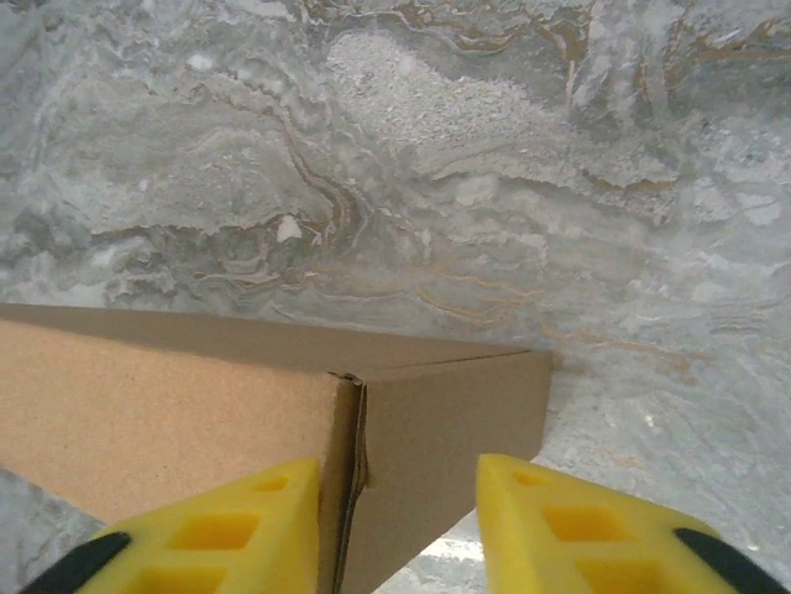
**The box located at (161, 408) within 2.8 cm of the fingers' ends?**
no

